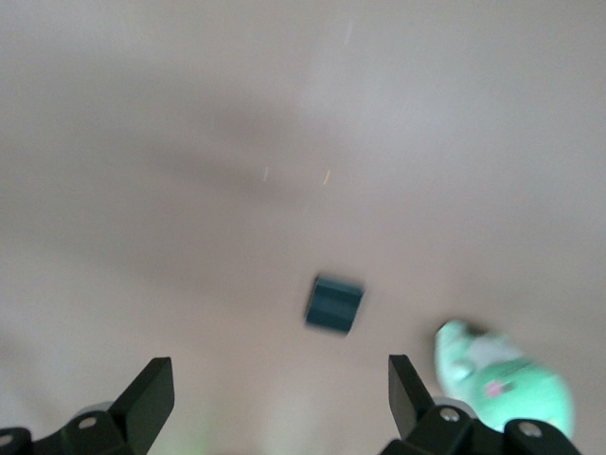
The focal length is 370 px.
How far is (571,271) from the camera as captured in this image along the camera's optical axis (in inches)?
20.97

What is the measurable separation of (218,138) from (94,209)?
21.6 centimetres

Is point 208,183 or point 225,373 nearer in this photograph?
point 208,183

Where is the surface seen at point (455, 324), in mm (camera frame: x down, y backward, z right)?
(147, -563, 232)

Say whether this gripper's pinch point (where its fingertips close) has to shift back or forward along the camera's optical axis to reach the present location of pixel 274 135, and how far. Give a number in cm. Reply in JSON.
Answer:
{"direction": "forward", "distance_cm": 33.0}

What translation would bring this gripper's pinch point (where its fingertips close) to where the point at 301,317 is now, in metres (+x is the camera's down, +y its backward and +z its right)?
(0.078, -0.410, 0.005)

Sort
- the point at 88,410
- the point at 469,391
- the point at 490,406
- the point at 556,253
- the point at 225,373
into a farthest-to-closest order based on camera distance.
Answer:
the point at 225,373, the point at 556,253, the point at 469,391, the point at 490,406, the point at 88,410

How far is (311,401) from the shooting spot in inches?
24.44

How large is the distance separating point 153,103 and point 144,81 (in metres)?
0.029

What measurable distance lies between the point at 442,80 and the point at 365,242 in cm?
23.7

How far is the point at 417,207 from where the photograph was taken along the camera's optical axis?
1.689 ft

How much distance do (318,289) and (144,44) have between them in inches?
16.03

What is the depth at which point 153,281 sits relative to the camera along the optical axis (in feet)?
1.857

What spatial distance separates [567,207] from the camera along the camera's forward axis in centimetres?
50.5

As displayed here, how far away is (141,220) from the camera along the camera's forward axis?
0.537 meters

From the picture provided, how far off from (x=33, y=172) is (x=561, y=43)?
0.723 m

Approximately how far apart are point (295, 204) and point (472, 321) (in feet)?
1.077

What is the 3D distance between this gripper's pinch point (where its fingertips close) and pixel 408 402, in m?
0.064

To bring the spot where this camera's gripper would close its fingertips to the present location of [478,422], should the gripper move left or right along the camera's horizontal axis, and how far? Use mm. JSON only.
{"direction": "right", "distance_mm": 62}

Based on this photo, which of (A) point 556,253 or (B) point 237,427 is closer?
(A) point 556,253

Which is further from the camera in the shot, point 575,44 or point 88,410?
point 575,44

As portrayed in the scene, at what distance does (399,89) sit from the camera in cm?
47.0

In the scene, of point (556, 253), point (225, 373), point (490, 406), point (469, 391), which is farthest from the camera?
point (225, 373)

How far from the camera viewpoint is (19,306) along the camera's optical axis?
1.936 feet

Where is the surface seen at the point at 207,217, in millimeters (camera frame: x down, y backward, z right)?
(-17, -532, -141)

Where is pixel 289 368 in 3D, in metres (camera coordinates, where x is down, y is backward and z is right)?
(0.229, -0.603, -0.027)

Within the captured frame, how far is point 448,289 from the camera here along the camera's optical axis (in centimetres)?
55.0
